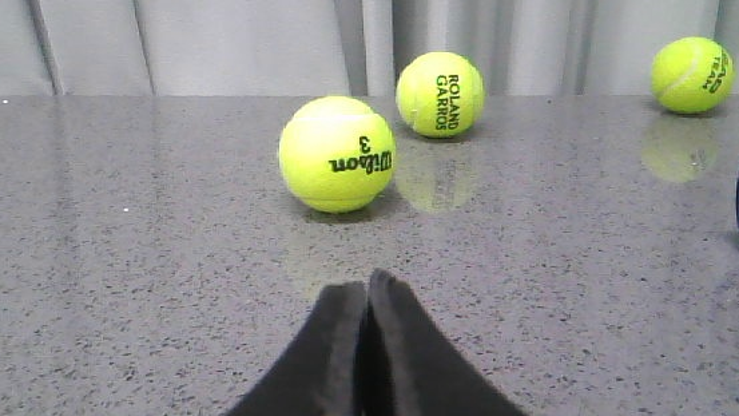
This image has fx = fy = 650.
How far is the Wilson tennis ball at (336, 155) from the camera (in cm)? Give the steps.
Actual size ≈ 6.6 cm
Edge pixels: (336, 96), (336, 212)
Size in pixels = 212 − 96 = 116 px
Distance = focal length × actual size / size in pixels = 650 × 6.6 / 116 = 37.0 cm
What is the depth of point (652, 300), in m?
0.30
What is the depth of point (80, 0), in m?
0.62
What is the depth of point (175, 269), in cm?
33.2
